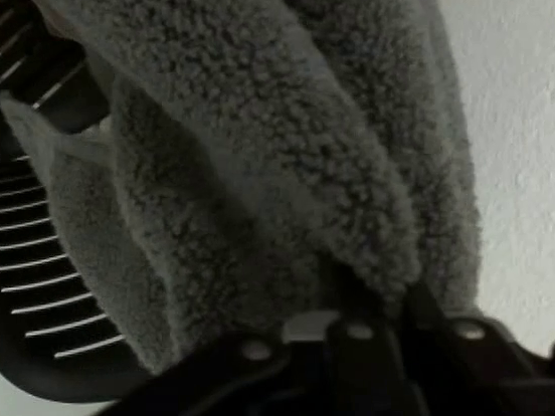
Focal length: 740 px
Looking at this photo, what's the depth of the point at [9, 75]? Roughly is fine. 873 mm
Looking at this photo, what's the depth of the point at [551, 152]? Roughly is fine. 612 mm
Looking at this photo, what's the depth of the point at [483, 206]? Roughly is fine. 641 mm
Looking at this photo, what's the depth of the point at [528, 248]? Roughly is fine. 595 mm
